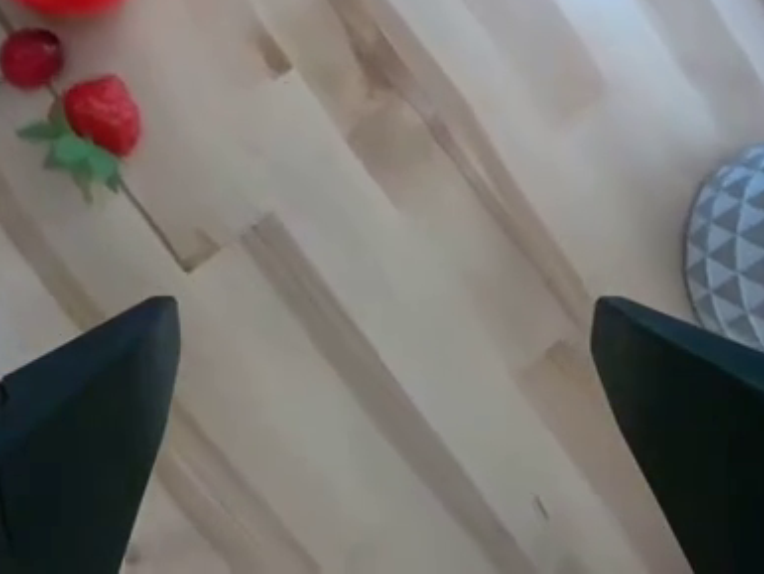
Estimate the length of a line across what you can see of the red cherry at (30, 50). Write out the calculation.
Real size ≈ 2.1 cm
Opposite edges: (30, 28), (30, 88)
Size in the image = 88 - 28 = 60 px
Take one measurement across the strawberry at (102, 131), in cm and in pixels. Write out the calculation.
Real size ≈ 3.7 cm
Opposite edges: (59, 167), (136, 104)
Size in the image = sqrt((136 - 59)^2 + (167 - 104)^2) = 99 px
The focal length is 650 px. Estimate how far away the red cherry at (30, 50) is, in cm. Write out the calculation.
Distance from the camera = focal length * real size / size in the image = 650 * 2.1 / 60 = 22.8 cm
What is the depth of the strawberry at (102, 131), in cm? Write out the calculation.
Distance from the camera = focal length * real size / size in the image = 650 * 3.7 / 99 = 24.3 cm
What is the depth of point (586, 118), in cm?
31.8
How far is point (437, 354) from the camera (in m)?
0.285
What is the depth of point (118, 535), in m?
0.083
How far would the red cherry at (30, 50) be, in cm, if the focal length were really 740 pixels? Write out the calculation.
Distance from the camera = focal length * real size / size in the image = 740 * 2.1 / 60 = 25.9 cm
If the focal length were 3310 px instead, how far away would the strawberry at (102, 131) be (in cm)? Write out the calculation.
Distance from the camera = focal length * real size / size in the image = 3310 * 3.7 / 99 = 123.7 cm
